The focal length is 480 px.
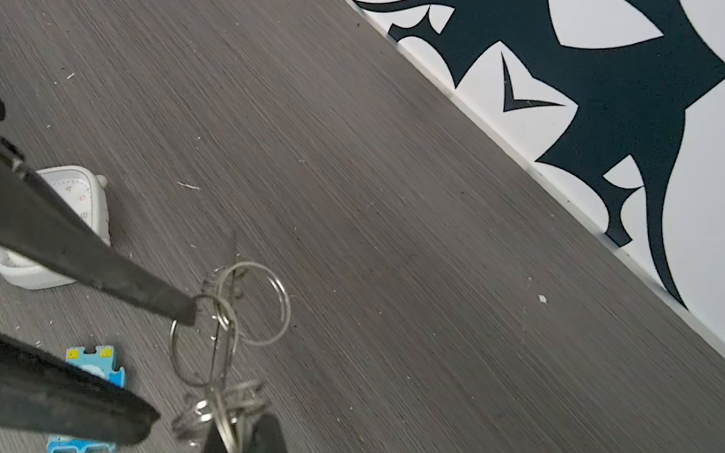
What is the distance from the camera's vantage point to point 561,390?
492 millimetres

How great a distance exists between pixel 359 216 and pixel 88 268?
412mm

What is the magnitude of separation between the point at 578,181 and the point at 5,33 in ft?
2.21

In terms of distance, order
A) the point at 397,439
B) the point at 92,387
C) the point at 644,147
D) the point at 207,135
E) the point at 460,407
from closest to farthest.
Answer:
the point at 92,387 < the point at 397,439 < the point at 460,407 < the point at 207,135 < the point at 644,147

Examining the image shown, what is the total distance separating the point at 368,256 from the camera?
48.4 cm

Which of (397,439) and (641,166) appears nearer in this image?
(397,439)

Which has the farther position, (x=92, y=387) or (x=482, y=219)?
(x=482, y=219)

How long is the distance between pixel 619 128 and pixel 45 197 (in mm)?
570

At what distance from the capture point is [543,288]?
535mm

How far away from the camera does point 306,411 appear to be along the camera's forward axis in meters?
0.40

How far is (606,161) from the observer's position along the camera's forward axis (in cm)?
57.8

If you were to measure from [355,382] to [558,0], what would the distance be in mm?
406

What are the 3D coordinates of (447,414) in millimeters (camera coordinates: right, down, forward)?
(62, 143, 443)

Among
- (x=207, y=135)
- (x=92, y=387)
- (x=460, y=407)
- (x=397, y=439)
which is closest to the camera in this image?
(x=92, y=387)

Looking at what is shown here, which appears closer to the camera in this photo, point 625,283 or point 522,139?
point 625,283

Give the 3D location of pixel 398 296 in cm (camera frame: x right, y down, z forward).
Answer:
(2.6, 5.9, 47.5)

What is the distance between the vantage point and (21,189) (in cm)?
8.5

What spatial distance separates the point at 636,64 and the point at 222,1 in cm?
45.6

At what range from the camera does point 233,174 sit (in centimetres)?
47.2

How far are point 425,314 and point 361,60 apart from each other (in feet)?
0.99

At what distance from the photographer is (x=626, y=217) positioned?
23.46 inches

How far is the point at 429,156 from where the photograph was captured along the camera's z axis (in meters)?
0.56

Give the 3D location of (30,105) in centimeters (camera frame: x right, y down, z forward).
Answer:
(-34.5, -11.6, 42.4)
